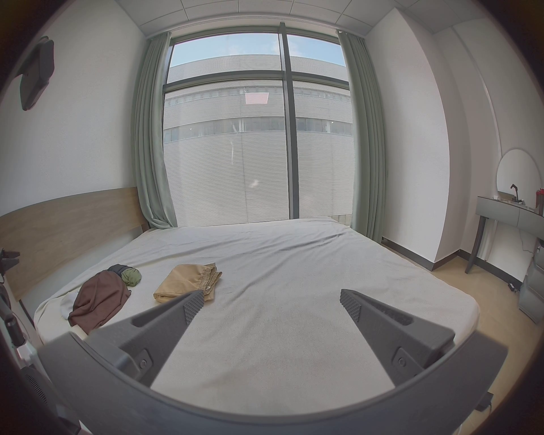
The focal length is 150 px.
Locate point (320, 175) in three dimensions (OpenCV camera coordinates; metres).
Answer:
(0.518, -0.448, 1.494)

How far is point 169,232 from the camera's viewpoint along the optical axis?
1218 mm

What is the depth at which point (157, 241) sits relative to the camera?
3.293ft

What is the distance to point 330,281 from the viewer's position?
0.542m

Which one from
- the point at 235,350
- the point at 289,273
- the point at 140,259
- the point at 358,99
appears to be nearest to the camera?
the point at 235,350

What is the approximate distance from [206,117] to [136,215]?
125.3 centimetres

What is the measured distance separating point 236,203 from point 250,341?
4.476 ft

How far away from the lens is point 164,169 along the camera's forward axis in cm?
124.8

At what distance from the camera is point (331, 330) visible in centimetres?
33.0

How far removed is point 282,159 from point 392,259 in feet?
4.409

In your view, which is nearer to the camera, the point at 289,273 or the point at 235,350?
the point at 235,350

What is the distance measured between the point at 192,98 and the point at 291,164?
1.350 meters

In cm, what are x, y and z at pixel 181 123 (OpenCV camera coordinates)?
(-99.5, -103.1, 128.1)

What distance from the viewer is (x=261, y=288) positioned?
21.05 inches

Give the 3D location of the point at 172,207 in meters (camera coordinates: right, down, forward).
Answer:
(-1.058, -0.105, 1.374)

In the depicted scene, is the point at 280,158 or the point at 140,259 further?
the point at 280,158

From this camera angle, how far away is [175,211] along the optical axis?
1476 millimetres

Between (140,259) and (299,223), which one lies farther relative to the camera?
(299,223)

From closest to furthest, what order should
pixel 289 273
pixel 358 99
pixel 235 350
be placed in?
pixel 235 350, pixel 289 273, pixel 358 99

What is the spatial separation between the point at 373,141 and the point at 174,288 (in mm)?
2049

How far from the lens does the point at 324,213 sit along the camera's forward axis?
5.207ft

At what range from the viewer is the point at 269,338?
0.330 metres

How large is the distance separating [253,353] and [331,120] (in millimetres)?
1916
